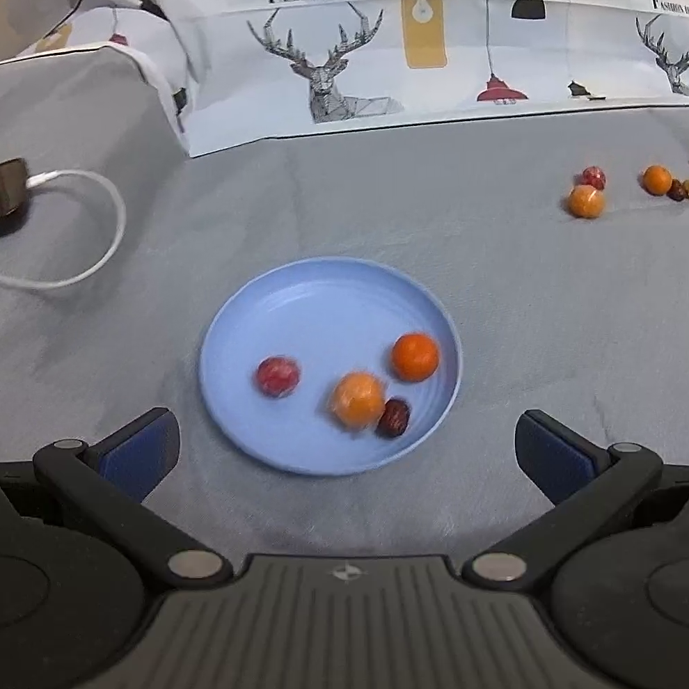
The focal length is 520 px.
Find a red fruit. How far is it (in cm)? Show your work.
Pixel: (278, 376)
Endpoints: (252, 377), (300, 377)
Size in the image = 300 - 252 = 48 px
Actual size ~ 3.7 cm
Distance = focal length * actual size / size in the image = 520 * 3.7 / 48 = 40.1 cm
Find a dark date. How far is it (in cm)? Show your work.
Pixel: (396, 417)
Endpoints: (387, 438), (402, 399)
Size in the image = sqrt((402 - 387)**2 + (438 - 399)**2) = 42 px
Actual size ~ 3.0 cm
Distance = focal length * actual size / size in the image = 520 * 3.0 / 42 = 37.1 cm
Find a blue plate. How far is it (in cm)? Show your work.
Pixel: (255, 326)
Endpoints: (198, 367), (461, 367)
Size in the image = 461 - 198 = 263 px
Actual size ~ 20.1 cm
Distance = focal length * actual size / size in the image = 520 * 20.1 / 263 = 39.7 cm
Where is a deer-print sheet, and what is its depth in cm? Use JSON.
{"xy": [436, 47], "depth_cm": 69.9}
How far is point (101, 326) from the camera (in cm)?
35.3
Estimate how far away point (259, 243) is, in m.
0.510
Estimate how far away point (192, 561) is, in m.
0.061
